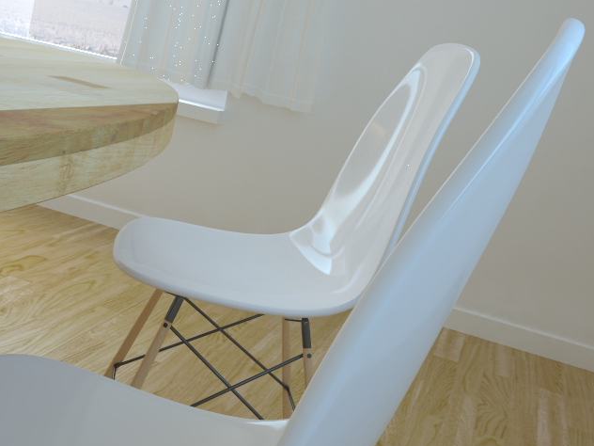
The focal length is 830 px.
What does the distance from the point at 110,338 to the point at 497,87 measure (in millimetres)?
1488

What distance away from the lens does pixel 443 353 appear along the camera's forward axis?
2672 mm

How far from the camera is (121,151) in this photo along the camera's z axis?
941 mm

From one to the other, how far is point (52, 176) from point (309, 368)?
66cm

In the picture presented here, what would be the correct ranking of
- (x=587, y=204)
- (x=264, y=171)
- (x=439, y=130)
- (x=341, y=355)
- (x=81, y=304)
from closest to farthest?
1. (x=341, y=355)
2. (x=439, y=130)
3. (x=81, y=304)
4. (x=587, y=204)
5. (x=264, y=171)

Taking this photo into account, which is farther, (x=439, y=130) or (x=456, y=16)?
(x=456, y=16)

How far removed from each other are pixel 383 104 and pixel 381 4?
1.40 m

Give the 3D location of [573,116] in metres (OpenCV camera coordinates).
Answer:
(0.89, -0.35, 2.72)

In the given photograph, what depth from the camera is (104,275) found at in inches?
105

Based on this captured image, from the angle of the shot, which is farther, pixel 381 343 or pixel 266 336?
pixel 266 336

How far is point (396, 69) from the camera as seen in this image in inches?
112

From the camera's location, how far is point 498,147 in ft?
1.33

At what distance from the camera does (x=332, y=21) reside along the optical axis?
2.88m

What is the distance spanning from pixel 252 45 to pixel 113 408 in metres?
2.15

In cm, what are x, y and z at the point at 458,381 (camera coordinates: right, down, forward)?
(45, 44, 247)

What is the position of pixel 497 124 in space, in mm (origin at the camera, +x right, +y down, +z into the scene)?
(97, -48, 406)

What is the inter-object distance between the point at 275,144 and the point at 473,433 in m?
1.27

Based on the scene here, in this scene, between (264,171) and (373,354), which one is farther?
(264,171)

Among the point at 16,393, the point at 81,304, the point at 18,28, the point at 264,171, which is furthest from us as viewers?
the point at 18,28

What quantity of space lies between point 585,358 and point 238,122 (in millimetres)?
1405

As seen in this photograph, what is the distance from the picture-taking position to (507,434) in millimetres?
2192

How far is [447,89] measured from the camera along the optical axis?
133cm

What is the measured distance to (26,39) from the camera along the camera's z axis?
330 centimetres
